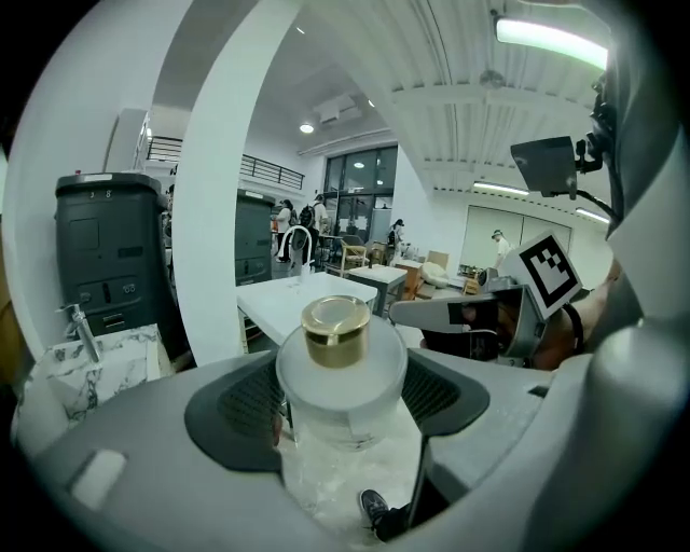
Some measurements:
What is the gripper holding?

A frosted container with a gold lid

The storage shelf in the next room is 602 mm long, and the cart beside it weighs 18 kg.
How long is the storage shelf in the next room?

The storage shelf is 602 mm long.

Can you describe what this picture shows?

A fisheye view from a gripper shows a frosted container with a gold top held between its dark fingers, in a bright white room with a sink, large dark bins, furniture and several people in the background.

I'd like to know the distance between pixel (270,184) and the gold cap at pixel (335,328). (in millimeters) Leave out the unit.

6973

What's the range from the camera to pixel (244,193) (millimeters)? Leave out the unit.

776

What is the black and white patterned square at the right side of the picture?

A square printed marker

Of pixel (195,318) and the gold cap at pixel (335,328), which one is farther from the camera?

pixel (195,318)

